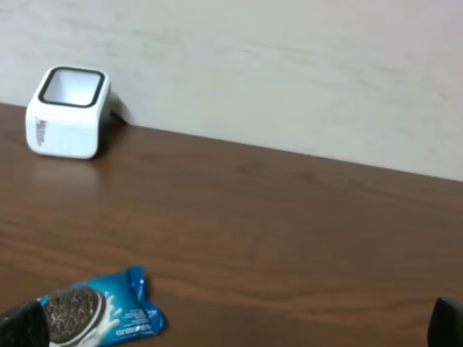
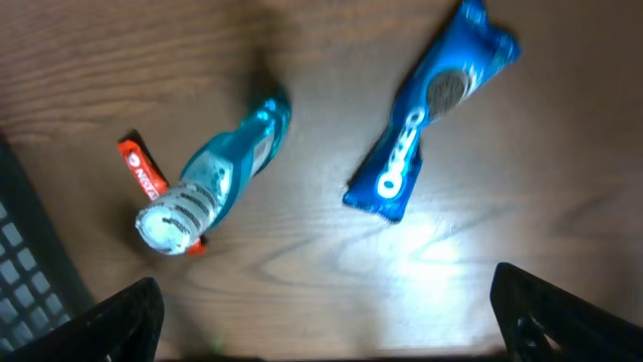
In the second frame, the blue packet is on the right.
